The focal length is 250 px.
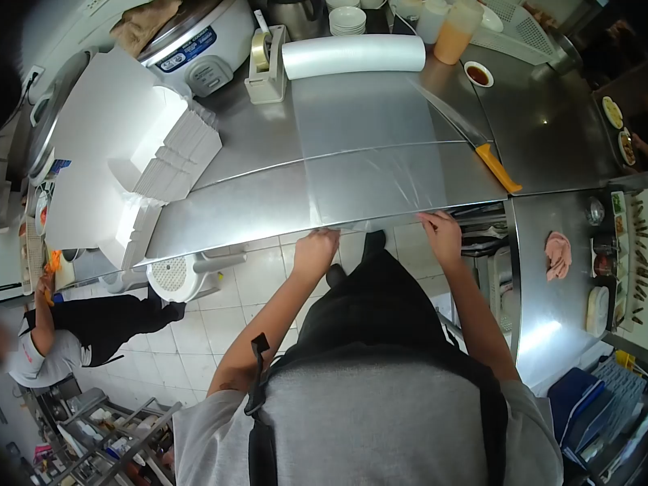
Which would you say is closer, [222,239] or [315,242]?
[315,242]

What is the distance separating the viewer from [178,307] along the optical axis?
137.7 centimetres

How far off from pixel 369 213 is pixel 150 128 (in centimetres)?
52.2

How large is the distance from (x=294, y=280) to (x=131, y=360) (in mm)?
2047

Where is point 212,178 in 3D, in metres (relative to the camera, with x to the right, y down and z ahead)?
(-0.262, -0.155, 0.532)

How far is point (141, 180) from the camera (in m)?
0.357

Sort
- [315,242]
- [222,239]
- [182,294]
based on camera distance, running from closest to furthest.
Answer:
[315,242] → [222,239] → [182,294]

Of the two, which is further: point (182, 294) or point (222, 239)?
point (182, 294)

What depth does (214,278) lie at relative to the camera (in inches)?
53.66

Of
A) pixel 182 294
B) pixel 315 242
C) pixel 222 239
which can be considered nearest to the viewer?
pixel 315 242

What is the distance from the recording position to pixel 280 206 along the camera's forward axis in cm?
50.5

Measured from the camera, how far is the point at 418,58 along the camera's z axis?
1.333 ft

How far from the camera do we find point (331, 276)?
1.234m

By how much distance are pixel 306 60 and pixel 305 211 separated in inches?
13.06

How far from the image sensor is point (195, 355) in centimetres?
146.1

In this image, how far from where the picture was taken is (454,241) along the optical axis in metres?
0.454

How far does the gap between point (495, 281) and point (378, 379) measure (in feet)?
2.613

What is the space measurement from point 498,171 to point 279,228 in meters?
0.507

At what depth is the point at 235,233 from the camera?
52.1cm

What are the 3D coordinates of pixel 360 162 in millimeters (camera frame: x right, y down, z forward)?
(74, -165, 492)

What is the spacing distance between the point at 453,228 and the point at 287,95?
0.471 meters

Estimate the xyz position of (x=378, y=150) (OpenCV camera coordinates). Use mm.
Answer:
(113, -194, 487)
